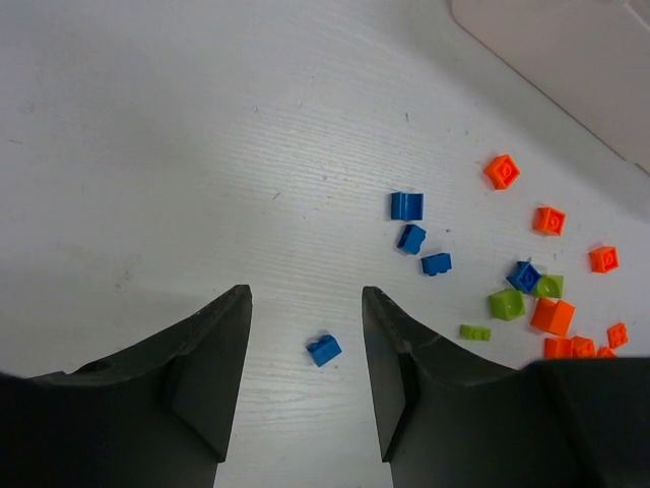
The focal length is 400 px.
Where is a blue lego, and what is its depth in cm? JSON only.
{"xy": [324, 350], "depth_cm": 21.6}
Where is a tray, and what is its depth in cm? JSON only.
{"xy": [569, 61], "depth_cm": 22.7}
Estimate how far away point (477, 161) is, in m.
0.252
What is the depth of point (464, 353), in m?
0.084
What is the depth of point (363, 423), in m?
0.235
